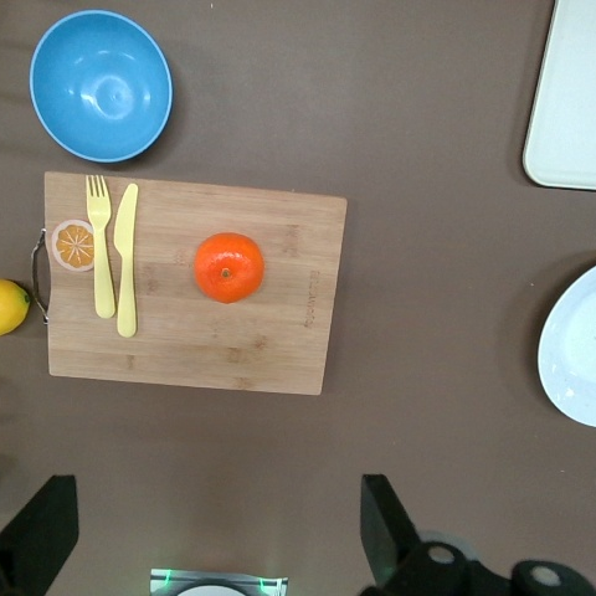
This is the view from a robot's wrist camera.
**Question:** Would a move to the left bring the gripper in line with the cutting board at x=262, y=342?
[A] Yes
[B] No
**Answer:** B

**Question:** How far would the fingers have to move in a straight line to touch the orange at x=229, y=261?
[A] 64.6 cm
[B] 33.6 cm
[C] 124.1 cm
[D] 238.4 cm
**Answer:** B

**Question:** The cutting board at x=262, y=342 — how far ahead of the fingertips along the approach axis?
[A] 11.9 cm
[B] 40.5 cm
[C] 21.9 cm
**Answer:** B

